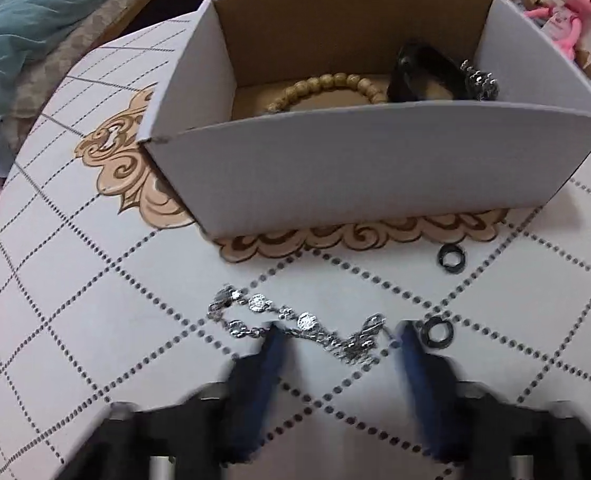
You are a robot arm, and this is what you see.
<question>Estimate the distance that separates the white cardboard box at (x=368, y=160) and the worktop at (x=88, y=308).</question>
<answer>15.7 centimeters.</answer>
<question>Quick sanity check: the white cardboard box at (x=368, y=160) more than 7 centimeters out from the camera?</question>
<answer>Yes.</answer>
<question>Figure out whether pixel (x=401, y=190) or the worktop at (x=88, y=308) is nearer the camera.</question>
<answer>Pixel (x=401, y=190).</answer>
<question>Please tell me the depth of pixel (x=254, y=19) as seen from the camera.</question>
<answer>15.8 centimeters.</answer>
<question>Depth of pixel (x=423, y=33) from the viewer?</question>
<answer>16.3 centimeters.</answer>
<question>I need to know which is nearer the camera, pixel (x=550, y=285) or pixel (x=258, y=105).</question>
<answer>Pixel (x=550, y=285).</answer>
